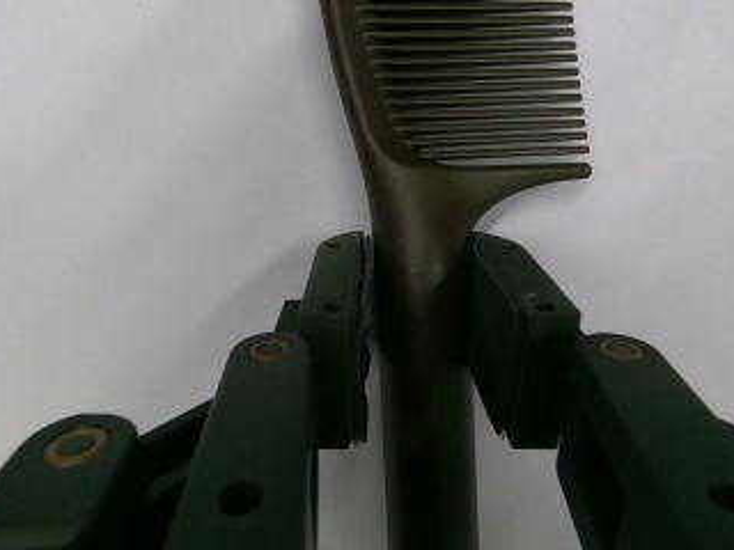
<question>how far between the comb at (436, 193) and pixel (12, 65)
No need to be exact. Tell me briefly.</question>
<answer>Estimated: 9cm.</answer>
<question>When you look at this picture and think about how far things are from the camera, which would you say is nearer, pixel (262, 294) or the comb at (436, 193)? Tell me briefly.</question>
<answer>The comb at (436, 193).</answer>
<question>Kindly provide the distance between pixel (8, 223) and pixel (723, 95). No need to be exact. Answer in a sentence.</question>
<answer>I'd say 16cm.</answer>
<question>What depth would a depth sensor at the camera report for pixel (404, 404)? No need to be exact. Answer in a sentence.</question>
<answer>Its depth is about 9cm.</answer>
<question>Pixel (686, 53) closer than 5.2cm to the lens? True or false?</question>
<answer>false</answer>
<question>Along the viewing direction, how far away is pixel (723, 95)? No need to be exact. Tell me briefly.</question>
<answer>About 10cm.</answer>
